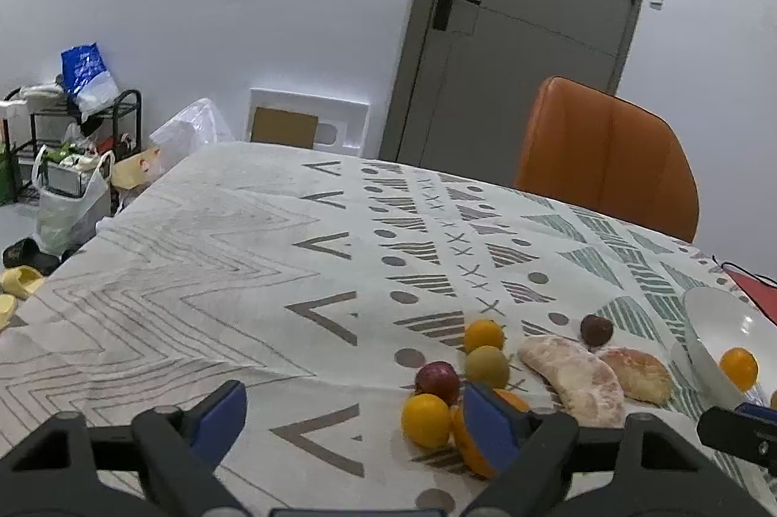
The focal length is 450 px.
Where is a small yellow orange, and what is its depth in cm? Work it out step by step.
Position in the image: (423, 411)
Edges: (401, 420), (450, 420)
Apparent size = 450 − 401 = 49 px
Real size ≈ 2.3 cm
Depth = focal length × real size ÷ apparent size = 450 × 2.3 ÷ 49 = 21.1 cm
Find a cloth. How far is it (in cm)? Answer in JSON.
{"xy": [309, 277], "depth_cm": 29.8}
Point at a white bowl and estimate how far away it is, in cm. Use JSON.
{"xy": [723, 324], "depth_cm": 33.4}
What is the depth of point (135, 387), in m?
0.199
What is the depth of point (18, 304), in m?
1.164
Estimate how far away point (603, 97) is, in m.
0.768
